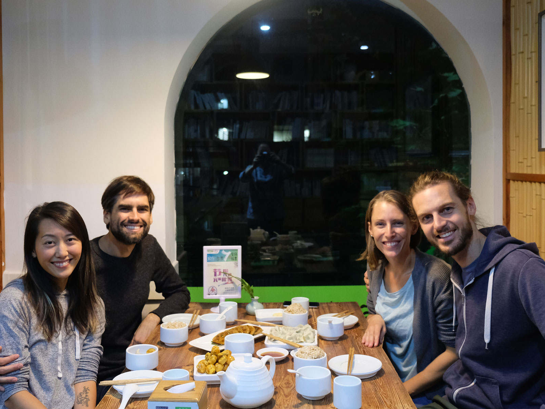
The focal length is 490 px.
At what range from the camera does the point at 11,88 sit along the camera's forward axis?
3170mm

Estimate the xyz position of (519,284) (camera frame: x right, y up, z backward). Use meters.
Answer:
(0.83, -0.27, -1.67)

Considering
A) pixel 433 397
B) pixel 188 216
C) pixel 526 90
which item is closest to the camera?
pixel 433 397

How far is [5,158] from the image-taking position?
319cm

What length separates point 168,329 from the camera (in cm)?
204

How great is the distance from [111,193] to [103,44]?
1.24 metres

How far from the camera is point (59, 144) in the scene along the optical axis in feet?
10.5

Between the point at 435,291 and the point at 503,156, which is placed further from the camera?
the point at 503,156

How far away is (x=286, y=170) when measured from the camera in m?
3.63

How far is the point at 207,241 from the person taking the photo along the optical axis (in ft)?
11.9

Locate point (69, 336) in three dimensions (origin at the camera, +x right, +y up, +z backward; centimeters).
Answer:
(-78, -51, -186)

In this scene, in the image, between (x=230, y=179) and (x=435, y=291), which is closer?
(x=435, y=291)

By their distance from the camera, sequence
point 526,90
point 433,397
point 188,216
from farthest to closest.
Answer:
point 188,216
point 526,90
point 433,397

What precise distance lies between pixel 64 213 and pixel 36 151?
5.26 ft

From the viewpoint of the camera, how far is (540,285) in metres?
1.61

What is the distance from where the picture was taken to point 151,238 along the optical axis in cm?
277

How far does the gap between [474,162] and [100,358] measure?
111 inches

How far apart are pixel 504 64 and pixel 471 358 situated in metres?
2.19

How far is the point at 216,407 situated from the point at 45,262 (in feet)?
2.76

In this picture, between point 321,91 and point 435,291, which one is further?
point 321,91

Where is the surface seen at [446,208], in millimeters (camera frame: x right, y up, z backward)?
(666, -14, -1900)

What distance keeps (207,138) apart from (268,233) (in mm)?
830

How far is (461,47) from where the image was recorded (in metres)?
3.41
